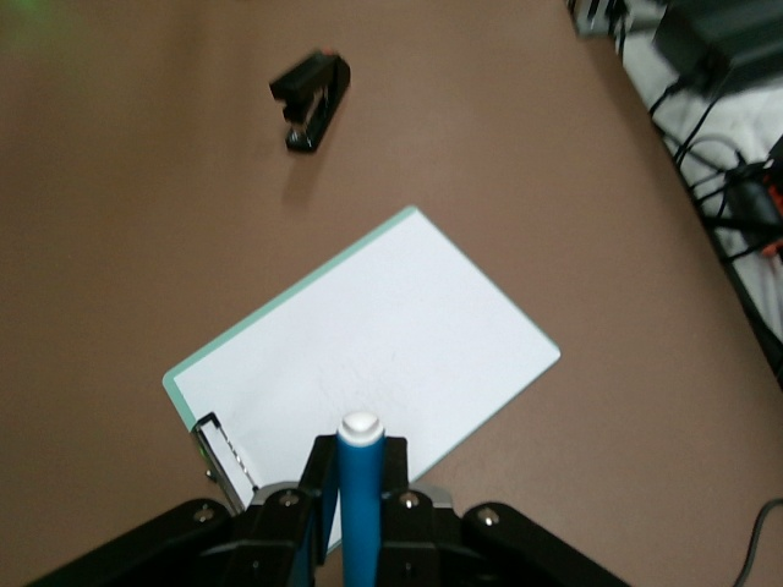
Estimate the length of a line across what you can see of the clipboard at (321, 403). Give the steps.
Actual size ≈ 30.6 cm
Edge pixels: (216, 476), (495, 285)
Size in the image = √((495 − 216)² + (476 − 285)²) = 338 px
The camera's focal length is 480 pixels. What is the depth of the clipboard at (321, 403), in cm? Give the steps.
Distance = focal length × actual size ÷ size in the image = 480 × 30.6 ÷ 338 = 43.5 cm
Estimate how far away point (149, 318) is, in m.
0.482
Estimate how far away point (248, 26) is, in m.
0.684
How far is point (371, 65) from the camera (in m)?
0.625
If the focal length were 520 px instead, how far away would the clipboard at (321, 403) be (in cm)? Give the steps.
Distance = focal length × actual size ÷ size in the image = 520 × 30.6 ÷ 338 = 47.1 cm
